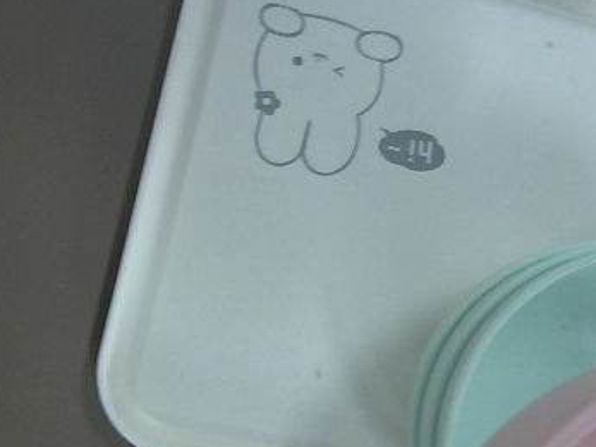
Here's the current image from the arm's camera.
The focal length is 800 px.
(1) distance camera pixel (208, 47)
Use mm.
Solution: Roughly 322 millimetres from the viewpoint.
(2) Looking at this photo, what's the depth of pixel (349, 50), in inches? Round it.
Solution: Estimated at 13 inches.
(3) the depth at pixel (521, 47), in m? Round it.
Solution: 0.33 metres.
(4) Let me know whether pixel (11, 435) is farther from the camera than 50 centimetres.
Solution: No.
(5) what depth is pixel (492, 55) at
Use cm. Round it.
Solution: Depth: 33 centimetres.
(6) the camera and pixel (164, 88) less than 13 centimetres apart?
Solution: No.
